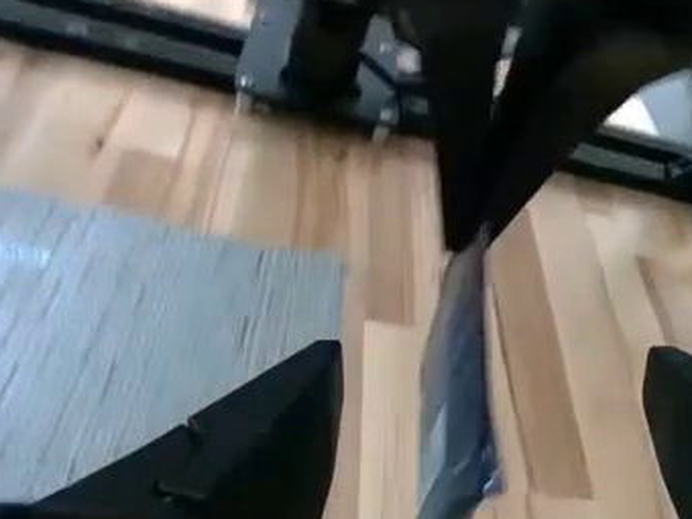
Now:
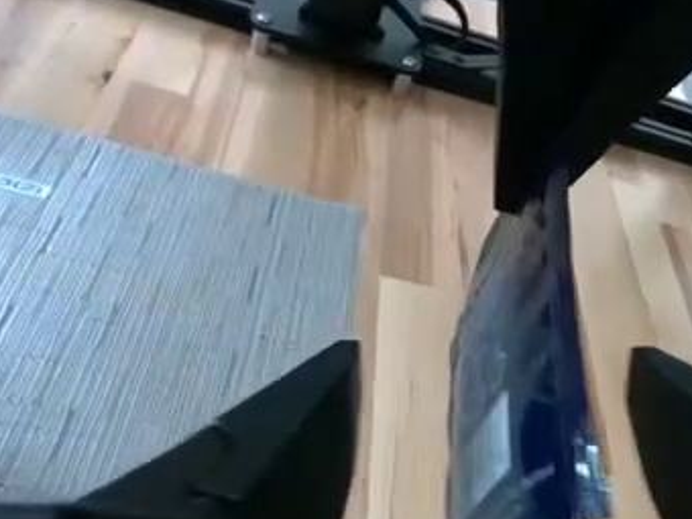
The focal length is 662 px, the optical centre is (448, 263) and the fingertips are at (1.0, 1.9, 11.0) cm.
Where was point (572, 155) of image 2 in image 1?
[497, 211]
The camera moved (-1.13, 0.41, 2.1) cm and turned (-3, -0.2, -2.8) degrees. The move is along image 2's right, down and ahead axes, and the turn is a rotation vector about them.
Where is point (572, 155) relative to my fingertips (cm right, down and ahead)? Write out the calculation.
Same point in image 1: (497, 211)
Lens distortion: small
With the camera's turn undone = (497, 211) rotated by (3, 0.2, 2.8) degrees = (503, 178)
Parallax in x = 503 − 572 = -69 px
Pixels from centre = 503 − 448 = 55 px
Depth = (focal length × move right − pixels from centre × move ahead) ÷ parallax = (662 × (-1.13) − 55 × 2.1) ÷ (-69) = (-748.06 − 115.5) ÷ (-69) = -863.56 ÷ (-69) = 12.5 cm
Right of the camera = (x − centre x) × depth ÷ focal length = (572 − 448) × 12.5 ÷ 662 = 2.3 cm
Down from the camera = (y − centre y) × depth ÷ focal length = (155 − 263) × 12.5 ÷ 662 = -2.0 cm
Offset = (right, down, depth) − fingertips = (2.3, -2.0, 12.5) − (1.0, 1.9, 11.0) = (1.3, -3.9, 1.5) cm
Between the fingers? no
